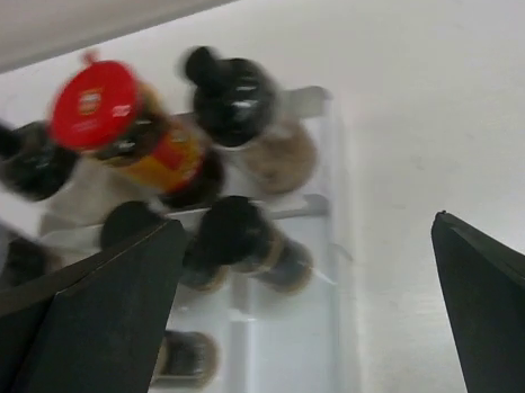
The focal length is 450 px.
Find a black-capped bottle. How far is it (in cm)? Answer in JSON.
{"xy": [241, 106], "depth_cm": 27.9}
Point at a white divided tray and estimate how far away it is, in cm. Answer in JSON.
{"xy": [286, 380], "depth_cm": 30.7}
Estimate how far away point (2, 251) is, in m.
0.255
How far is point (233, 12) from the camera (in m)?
0.488
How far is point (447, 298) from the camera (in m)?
0.131
